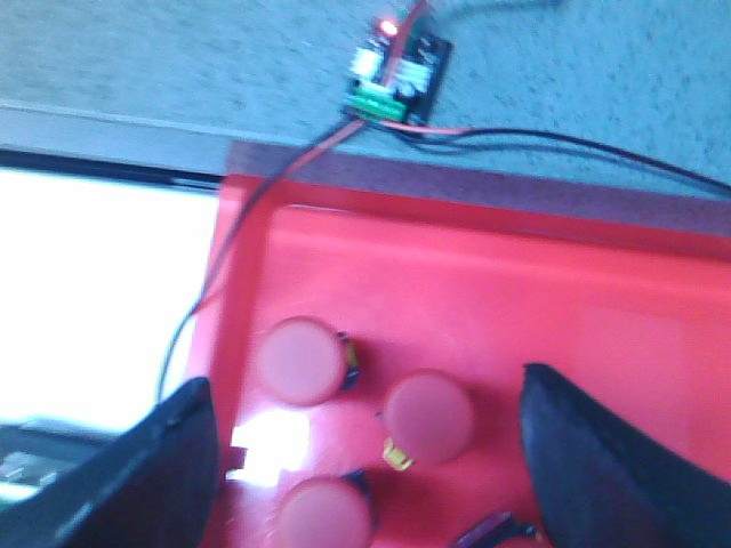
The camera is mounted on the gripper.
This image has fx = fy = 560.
Q: Is the red button at pixel 323,513 less than 20 centimeters away from the gripper tips or not?
[a] No
[b] Yes
A: [b] Yes
Q: How far should the hand move laterally to line up with the red tray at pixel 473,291?
[a] 5.8 centimeters to the left
[b] 5.8 centimeters to the right
A: [b] 5.8 centimeters to the right
Q: Find the distance between the red tray and the camera.
[a] 31.5 centimeters
[b] 15.8 centimeters
[c] 7.9 centimeters
A: [a] 31.5 centimeters
